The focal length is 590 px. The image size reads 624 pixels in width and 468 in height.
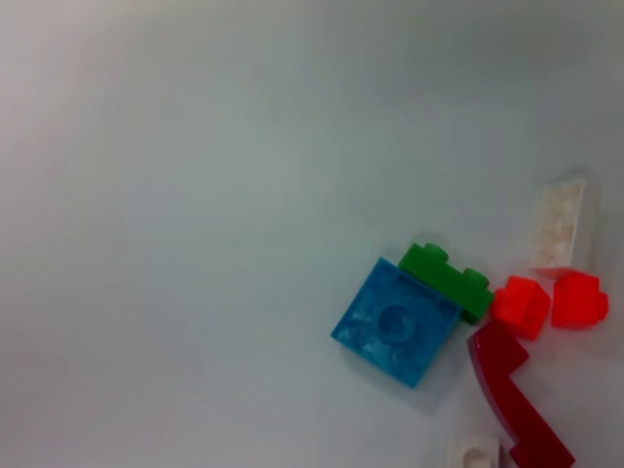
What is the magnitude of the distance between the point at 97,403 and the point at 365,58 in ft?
0.53

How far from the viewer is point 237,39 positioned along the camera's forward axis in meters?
0.24

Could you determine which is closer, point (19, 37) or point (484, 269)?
point (484, 269)

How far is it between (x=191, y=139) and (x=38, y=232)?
67 millimetres

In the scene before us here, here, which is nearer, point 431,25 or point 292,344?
point 292,344

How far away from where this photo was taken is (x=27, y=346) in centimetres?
21.3

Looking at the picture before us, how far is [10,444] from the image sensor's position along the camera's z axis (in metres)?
0.20

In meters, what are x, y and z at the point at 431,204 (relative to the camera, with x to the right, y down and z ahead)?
(0.042, -0.012, 0.216)

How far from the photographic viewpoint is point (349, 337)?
0.643ft

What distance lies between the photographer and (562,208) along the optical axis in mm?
203

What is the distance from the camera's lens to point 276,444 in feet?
0.65

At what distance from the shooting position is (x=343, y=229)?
0.22 metres

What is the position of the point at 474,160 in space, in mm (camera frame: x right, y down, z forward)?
(58, -29, 220)

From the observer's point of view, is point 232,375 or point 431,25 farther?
point 431,25

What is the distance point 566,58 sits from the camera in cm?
22.8

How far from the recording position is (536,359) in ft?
0.65

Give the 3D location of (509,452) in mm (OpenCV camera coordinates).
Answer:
(59, 66, 183)

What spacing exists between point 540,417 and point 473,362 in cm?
2.6

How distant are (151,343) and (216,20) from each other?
13.3cm

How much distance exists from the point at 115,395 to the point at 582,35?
0.22 m

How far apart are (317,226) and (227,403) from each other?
0.07 metres
